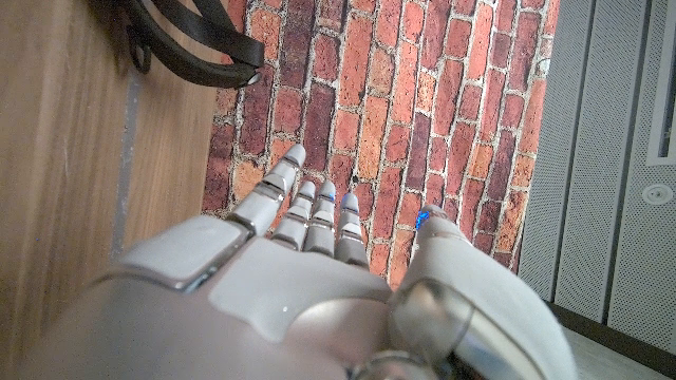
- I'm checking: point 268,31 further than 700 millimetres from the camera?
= no
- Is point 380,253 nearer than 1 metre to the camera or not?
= yes
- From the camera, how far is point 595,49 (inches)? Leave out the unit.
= 43.6
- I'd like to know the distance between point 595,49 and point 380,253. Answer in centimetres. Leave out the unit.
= 142.8
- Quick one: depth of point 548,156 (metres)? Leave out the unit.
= 1.256
